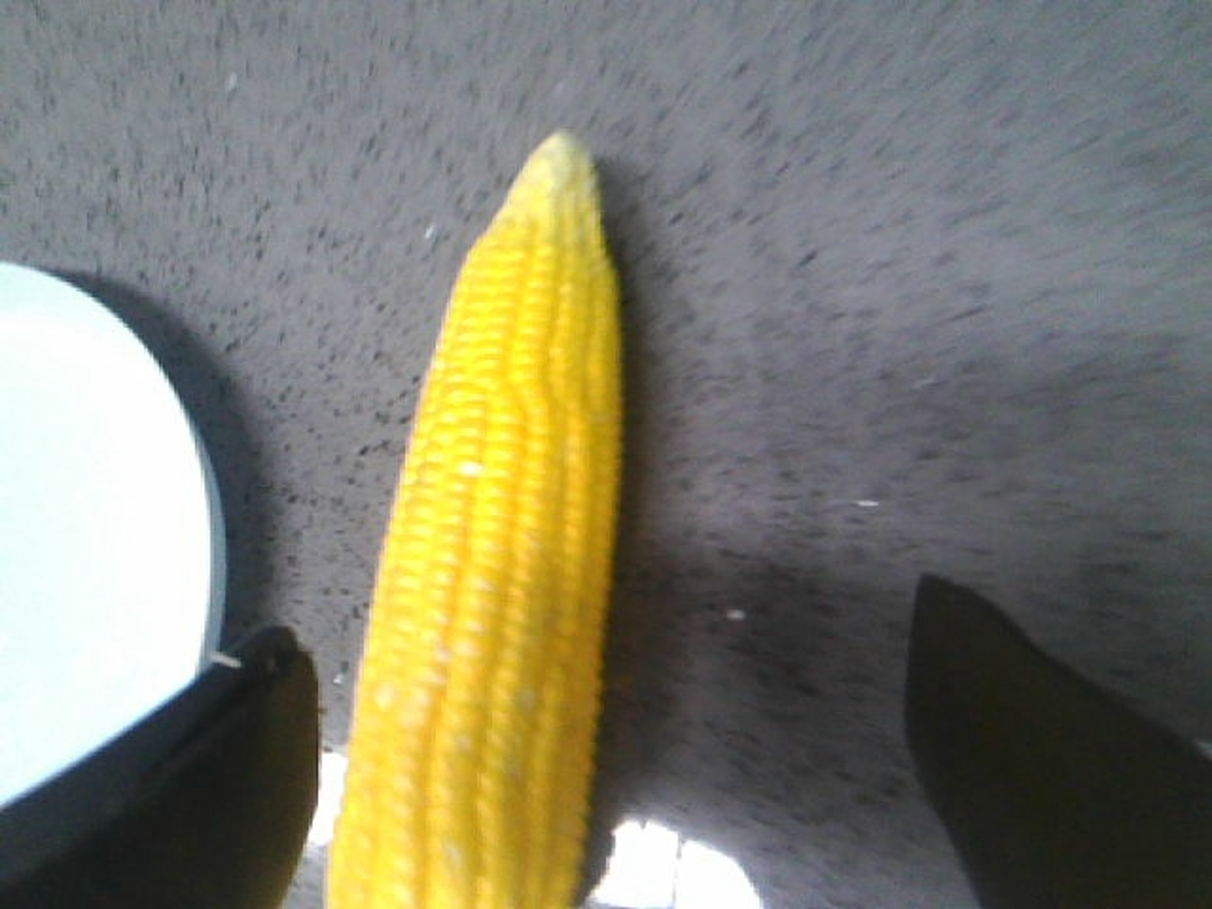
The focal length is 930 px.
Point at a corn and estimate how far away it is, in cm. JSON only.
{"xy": [468, 775], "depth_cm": 17.1}
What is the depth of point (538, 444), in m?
0.19
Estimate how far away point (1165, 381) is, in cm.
21.2
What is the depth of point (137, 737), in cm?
8.8
